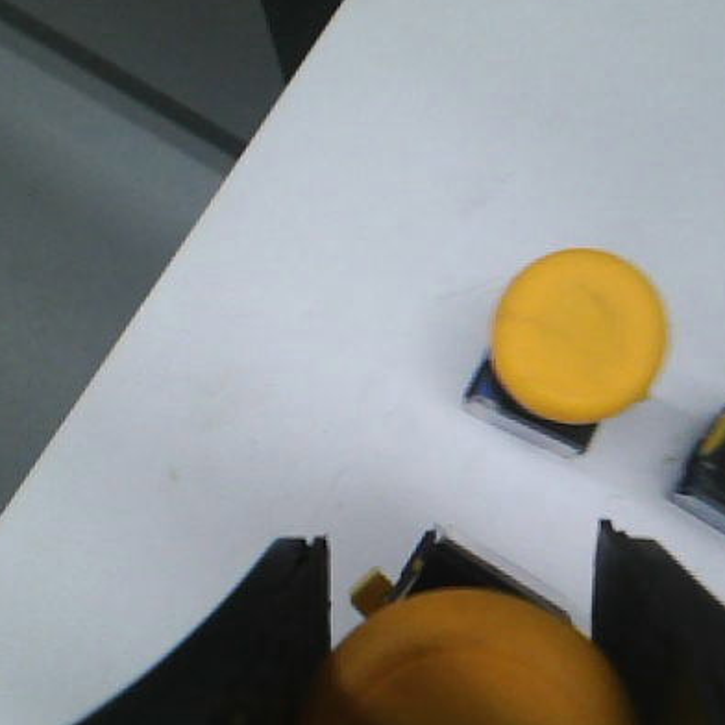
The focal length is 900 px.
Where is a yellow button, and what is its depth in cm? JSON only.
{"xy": [581, 330], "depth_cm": 18.9}
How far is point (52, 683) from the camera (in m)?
0.245
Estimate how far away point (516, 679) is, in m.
0.101
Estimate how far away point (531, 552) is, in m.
0.255
